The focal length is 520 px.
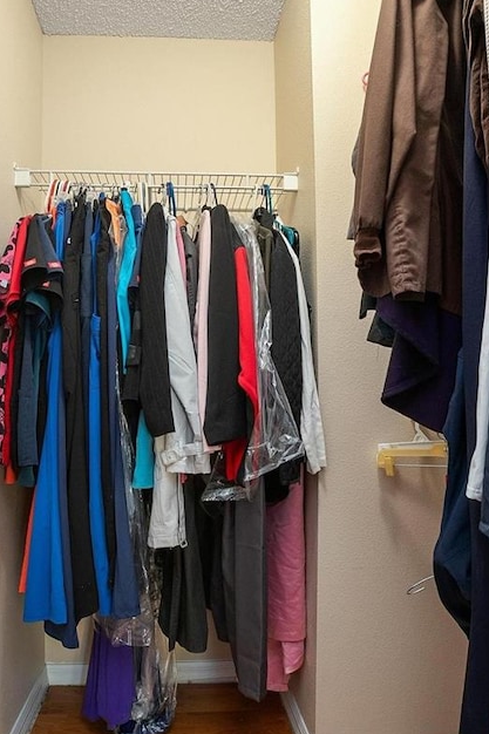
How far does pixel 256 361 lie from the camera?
139 cm

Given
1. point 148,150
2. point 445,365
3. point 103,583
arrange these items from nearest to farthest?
point 445,365
point 103,583
point 148,150

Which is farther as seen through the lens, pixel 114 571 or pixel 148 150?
pixel 148 150

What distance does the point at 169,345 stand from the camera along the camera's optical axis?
1.37 m

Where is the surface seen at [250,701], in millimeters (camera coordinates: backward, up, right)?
(-1784, -1205, 19)

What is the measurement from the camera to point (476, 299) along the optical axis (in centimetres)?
76

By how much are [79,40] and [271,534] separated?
1.96 meters

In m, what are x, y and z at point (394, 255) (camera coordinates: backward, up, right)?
(-0.90, 0.18, 0.24)

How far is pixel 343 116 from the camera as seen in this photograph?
5.20ft

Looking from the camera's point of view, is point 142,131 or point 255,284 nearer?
point 255,284

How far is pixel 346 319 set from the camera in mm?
1550

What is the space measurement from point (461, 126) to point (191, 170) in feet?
4.04

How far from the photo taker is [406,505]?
153cm

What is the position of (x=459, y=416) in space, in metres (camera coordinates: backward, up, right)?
(-0.80, -0.08, 0.32)

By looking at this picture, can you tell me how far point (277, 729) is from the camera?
1.64 m

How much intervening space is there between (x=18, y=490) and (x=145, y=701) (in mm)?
798

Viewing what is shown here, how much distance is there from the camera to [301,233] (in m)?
1.68

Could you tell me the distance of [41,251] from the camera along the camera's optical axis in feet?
4.41

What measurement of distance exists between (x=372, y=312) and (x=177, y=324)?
0.58 m

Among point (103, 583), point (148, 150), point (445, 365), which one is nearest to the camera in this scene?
point (445, 365)

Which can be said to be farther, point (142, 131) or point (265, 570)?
point (142, 131)

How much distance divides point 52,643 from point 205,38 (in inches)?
94.7

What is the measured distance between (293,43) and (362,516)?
156 cm
